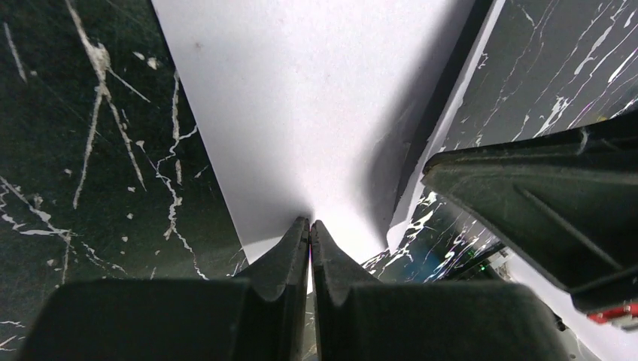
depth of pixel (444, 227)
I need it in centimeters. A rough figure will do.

29

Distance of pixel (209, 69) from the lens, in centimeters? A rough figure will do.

8

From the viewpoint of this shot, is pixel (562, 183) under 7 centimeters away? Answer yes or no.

No.

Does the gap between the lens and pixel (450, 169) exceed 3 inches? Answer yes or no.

Yes.

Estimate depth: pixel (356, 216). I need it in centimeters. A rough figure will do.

17

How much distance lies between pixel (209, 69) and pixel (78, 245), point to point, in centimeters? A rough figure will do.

7

